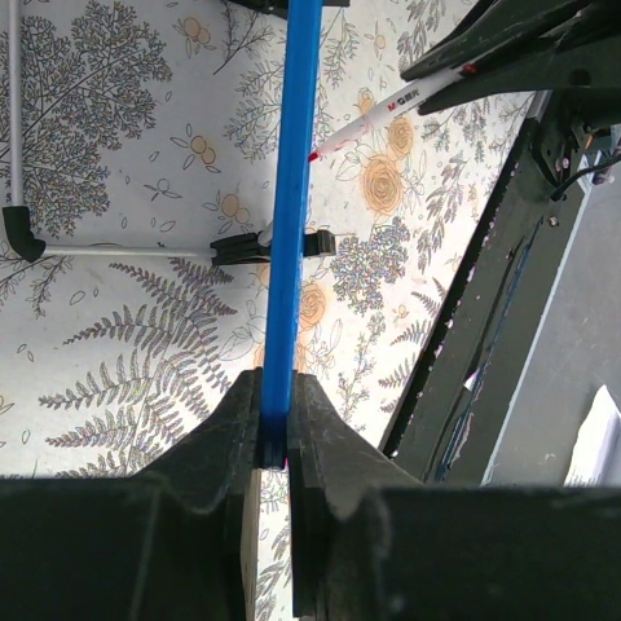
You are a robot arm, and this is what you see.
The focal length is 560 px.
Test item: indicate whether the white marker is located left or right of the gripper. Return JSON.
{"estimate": "right"}
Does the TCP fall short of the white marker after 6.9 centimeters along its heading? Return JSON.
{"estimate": true}
